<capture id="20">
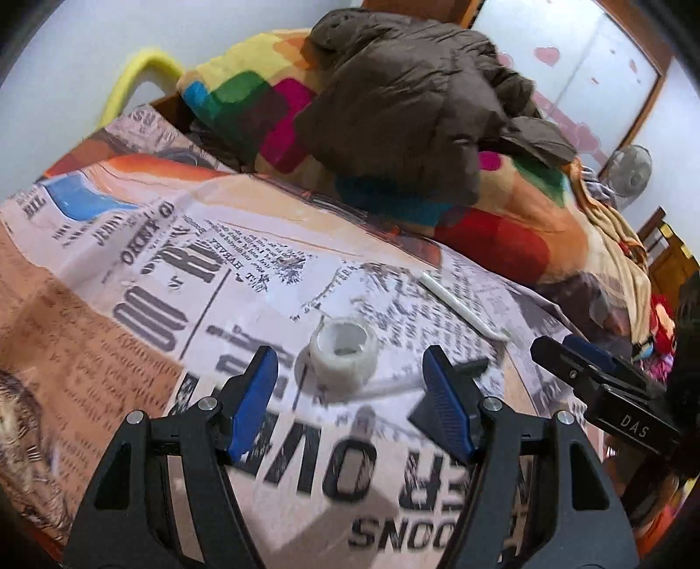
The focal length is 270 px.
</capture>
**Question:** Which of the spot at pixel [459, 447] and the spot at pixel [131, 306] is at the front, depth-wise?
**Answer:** The spot at pixel [459, 447].

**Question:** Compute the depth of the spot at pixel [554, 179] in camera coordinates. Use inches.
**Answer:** 12.8 in.

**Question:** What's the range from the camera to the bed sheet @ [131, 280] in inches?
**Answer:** 5.8 in.

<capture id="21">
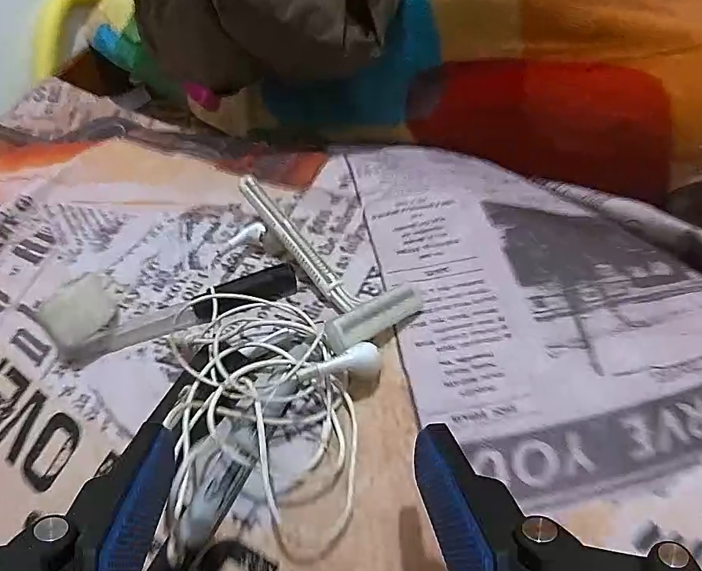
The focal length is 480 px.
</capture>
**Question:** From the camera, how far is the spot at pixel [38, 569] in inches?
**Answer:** 2.2 in.

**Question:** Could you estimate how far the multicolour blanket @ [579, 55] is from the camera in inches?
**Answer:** 9.3 in.

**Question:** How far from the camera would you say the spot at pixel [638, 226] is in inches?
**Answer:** 8.4 in.

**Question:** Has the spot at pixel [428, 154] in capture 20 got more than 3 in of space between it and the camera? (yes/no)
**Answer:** Yes.

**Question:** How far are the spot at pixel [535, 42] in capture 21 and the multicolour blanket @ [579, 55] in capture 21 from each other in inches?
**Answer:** 1.1 in.

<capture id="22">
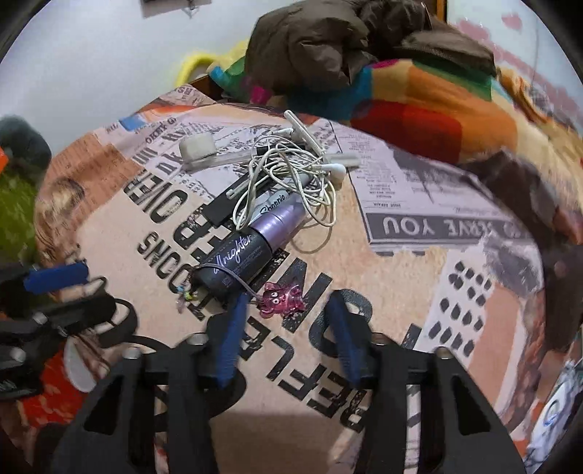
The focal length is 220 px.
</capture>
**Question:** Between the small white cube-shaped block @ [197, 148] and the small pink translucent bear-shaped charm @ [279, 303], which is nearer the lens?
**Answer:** The small pink translucent bear-shaped charm.

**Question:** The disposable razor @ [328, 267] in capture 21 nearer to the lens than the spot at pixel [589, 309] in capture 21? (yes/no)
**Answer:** No.

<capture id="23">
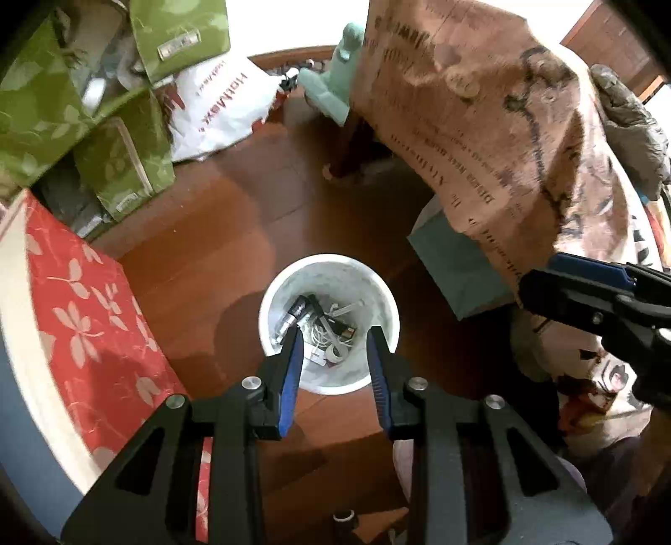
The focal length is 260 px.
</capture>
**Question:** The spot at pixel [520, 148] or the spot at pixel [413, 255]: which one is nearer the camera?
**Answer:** The spot at pixel [520, 148].

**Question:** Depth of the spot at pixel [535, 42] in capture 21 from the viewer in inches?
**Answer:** 9.7 in.

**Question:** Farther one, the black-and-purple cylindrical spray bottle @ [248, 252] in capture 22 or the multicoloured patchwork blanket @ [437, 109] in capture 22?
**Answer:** The multicoloured patchwork blanket.

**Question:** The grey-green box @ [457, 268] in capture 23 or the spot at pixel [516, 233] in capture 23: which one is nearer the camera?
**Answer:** The spot at pixel [516, 233] in capture 23.

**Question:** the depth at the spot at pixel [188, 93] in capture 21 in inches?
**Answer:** 18.6 in.

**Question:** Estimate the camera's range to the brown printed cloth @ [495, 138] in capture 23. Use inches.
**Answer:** 8.1 in.

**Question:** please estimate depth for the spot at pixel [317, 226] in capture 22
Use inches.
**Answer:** 6.2 in.

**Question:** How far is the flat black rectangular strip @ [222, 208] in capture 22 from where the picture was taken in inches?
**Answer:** 6.8 in.

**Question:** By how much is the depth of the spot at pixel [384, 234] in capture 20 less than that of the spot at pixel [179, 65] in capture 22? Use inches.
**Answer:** 23.2 in.

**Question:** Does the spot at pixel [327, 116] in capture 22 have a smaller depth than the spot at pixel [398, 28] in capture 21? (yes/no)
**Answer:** No.

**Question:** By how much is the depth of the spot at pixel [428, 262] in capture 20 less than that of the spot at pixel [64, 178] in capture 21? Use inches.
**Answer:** 3.9 in.

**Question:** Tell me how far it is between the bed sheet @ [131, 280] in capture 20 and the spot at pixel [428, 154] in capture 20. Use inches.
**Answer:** 10.0 in.

